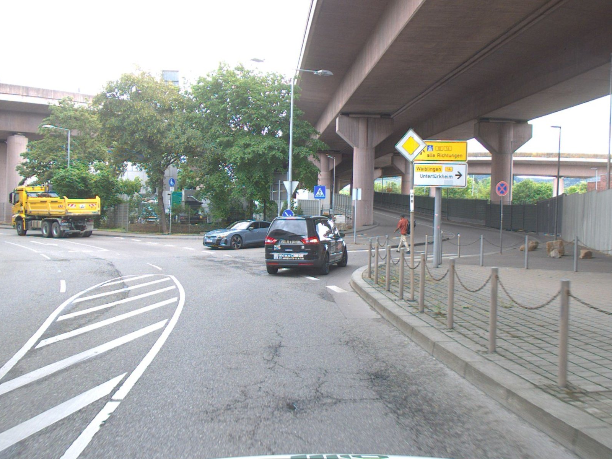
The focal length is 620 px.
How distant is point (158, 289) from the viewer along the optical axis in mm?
14934

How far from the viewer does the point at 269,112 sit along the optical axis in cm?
4473

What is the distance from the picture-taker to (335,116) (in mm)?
60733

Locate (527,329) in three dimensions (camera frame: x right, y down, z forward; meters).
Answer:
(2.89, 1.24, 8.06)

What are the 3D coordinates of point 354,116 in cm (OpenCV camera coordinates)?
(480, -1057, 6085)

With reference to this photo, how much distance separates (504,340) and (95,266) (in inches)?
692

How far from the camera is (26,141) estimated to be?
65.0 meters

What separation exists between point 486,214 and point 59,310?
53.5m

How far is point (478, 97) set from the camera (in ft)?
196

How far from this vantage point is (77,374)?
652cm

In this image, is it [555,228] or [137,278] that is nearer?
[137,278]

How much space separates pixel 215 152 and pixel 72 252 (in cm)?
1737

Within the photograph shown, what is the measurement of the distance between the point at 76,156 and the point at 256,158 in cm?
2037

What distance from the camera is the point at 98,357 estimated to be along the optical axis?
7404 mm

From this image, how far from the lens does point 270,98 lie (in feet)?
160

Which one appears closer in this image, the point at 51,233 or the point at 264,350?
the point at 264,350

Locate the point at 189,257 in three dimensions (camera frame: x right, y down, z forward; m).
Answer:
(-4.95, 1.12, 26.40)

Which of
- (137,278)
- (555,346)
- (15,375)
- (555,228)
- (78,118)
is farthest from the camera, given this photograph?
(78,118)

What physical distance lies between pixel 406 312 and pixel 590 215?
71.2 feet

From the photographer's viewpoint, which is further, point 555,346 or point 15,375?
point 555,346

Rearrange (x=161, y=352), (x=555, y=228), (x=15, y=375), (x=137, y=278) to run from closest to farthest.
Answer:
(x=15, y=375)
(x=161, y=352)
(x=137, y=278)
(x=555, y=228)

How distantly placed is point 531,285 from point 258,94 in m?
36.9

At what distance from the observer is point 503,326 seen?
836 centimetres
